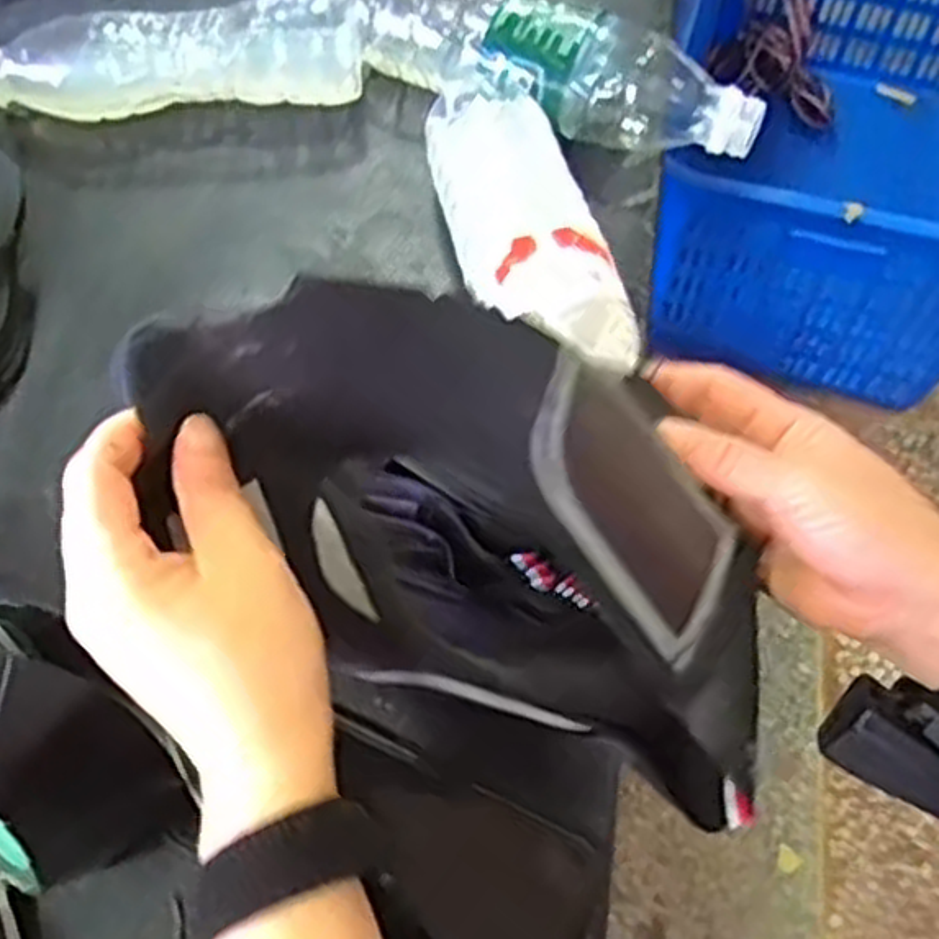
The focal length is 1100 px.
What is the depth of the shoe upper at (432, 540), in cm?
37.1
